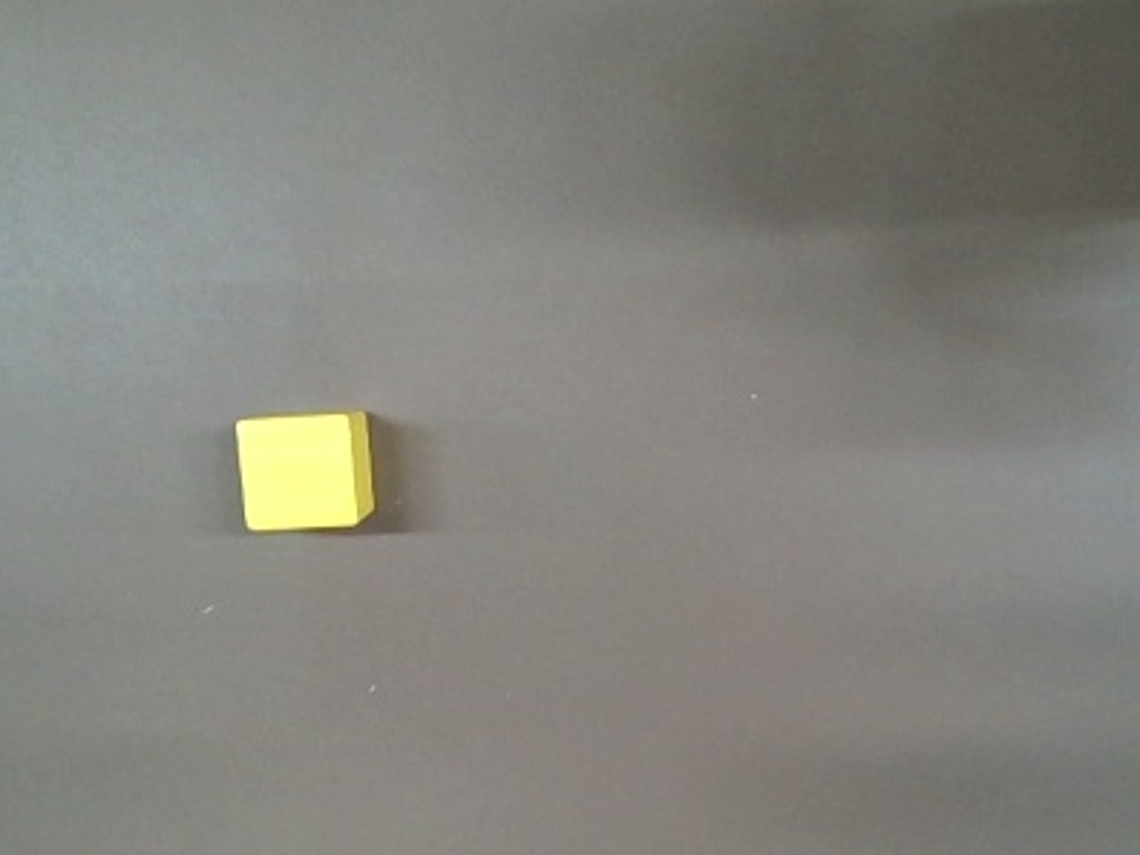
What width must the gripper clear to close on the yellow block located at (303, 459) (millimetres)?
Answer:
roughly 55 millimetres
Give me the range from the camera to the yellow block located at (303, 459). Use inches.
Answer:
roughly 19.1 inches
